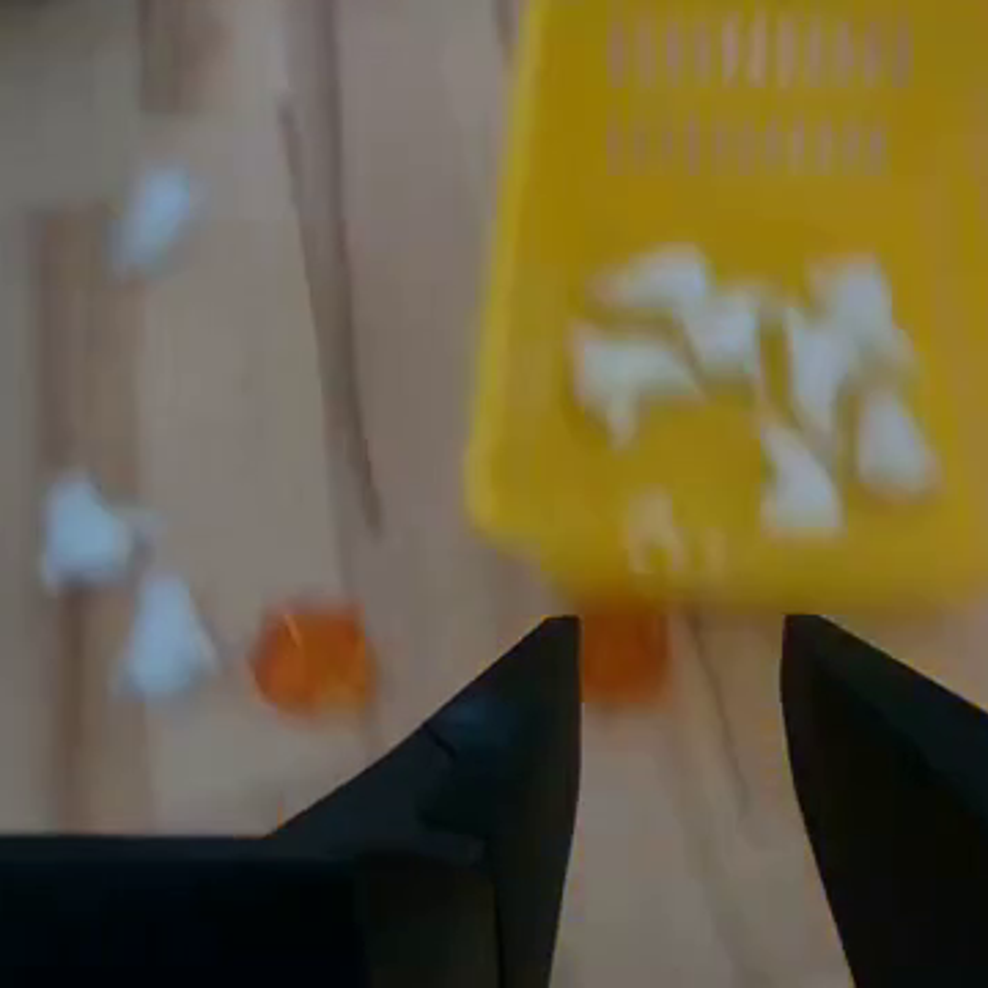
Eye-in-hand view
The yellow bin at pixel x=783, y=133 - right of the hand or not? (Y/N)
Y
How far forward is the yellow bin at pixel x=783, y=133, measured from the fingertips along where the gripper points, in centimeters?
16.0 cm
